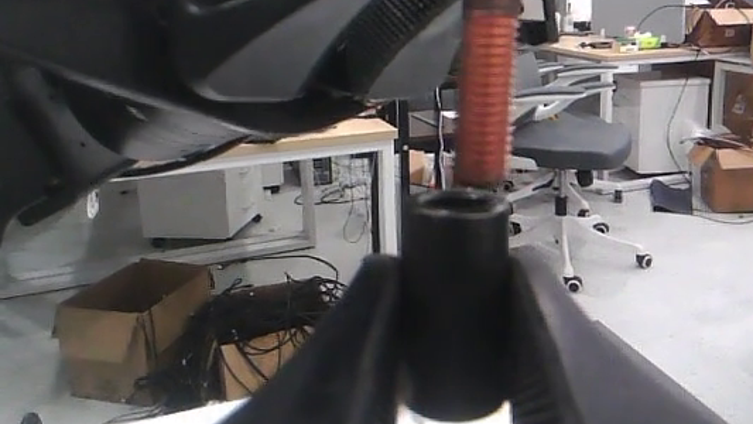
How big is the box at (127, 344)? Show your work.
Actual size ≈ 40.3 cm
Endpoints: (119, 402), (139, 262)
Size in pixels = sqrt((139 - 119)^2 + (402 - 262)^2) = 141 px
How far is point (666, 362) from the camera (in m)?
1.957
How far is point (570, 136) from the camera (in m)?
2.604
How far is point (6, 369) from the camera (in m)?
2.004
